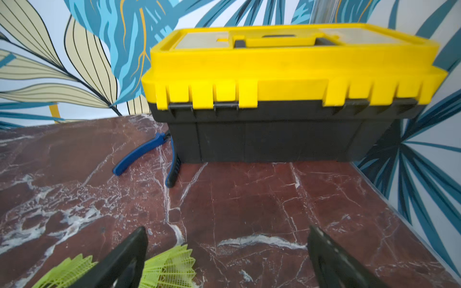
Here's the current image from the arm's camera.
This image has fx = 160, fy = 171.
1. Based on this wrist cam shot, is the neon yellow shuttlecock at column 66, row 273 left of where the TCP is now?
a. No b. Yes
b
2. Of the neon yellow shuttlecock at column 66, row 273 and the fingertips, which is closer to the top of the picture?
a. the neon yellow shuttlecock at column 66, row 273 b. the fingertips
b
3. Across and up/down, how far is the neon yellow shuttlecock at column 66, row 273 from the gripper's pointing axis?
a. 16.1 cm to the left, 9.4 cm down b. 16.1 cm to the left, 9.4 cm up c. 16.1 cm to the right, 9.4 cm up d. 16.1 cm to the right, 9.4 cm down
a
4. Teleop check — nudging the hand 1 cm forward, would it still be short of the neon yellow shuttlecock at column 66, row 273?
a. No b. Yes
b
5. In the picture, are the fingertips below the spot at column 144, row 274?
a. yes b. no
b
